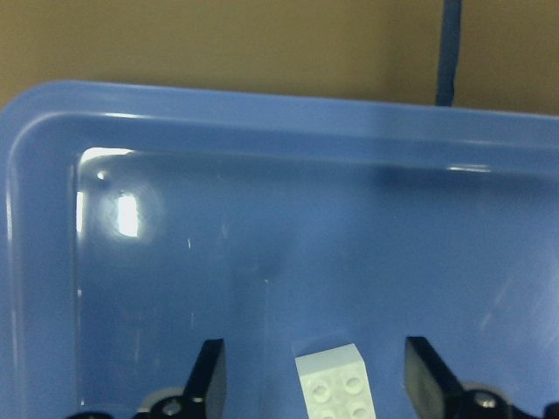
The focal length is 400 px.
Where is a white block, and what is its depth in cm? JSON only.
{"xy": [333, 375], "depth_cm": 19.0}
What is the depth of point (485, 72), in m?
0.199
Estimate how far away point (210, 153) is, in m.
0.192
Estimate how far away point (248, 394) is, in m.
0.208
